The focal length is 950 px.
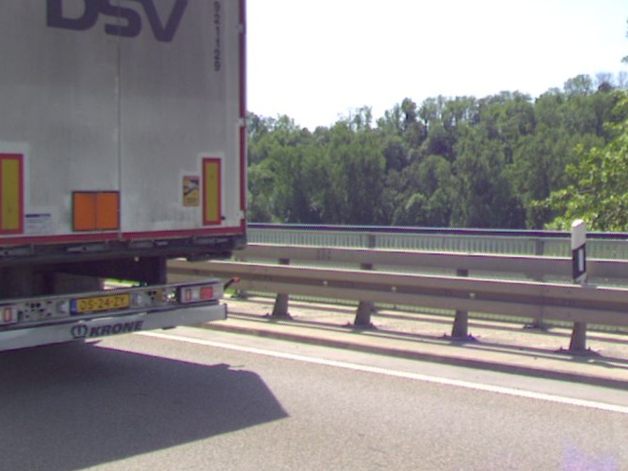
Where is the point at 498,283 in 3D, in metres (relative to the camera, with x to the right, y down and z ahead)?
(1.66, 0.42, 8.44)

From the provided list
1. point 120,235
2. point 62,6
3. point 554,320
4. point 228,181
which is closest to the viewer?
point 62,6

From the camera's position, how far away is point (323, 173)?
7.34 m

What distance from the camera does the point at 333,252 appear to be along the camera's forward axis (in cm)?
747

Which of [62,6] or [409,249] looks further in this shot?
[409,249]

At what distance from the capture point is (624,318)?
24.5 feet

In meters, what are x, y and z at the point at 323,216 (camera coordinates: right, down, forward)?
(0.09, -0.14, 7.23)

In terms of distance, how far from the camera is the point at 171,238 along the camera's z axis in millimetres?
6382

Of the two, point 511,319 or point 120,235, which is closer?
point 120,235

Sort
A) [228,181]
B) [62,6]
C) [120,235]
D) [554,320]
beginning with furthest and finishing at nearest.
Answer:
1. [554,320]
2. [228,181]
3. [120,235]
4. [62,6]

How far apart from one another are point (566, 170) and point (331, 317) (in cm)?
1385

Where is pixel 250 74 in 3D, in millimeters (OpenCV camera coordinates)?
(-436, -1116, 6792)

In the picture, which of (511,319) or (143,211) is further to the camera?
(511,319)

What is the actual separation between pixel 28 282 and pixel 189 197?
1296 mm

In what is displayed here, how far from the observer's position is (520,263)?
8569 millimetres

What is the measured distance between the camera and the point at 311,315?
431 inches

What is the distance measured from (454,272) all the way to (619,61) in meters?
21.9

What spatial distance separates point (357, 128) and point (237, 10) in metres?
1.49

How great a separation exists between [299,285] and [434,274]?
343cm

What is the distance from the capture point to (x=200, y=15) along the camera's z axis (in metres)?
6.46

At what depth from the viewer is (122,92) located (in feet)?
19.9

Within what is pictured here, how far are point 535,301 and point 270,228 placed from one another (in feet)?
8.40

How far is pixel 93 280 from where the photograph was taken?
248 inches
